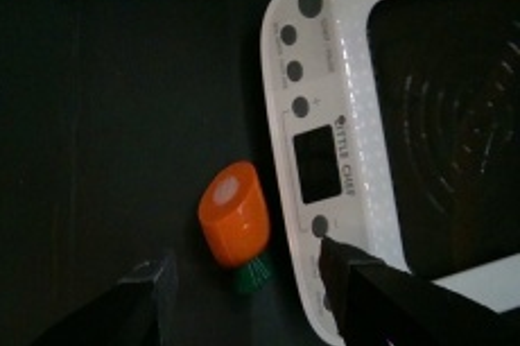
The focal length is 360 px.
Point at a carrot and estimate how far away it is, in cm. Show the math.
Pixel: (231, 213)
Edge pixels: (200, 225), (265, 205)
Size in the image = √((265 − 200)² + (225 − 205)²) = 68 px
Actual size ≈ 3.4 cm
Depth = focal length × actual size / size in the image = 360 × 3.4 / 68 = 18.0 cm
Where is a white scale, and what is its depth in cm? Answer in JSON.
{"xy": [426, 114], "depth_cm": 18.9}
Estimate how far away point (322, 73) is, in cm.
18.6
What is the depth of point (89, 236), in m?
0.198
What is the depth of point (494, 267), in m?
0.187
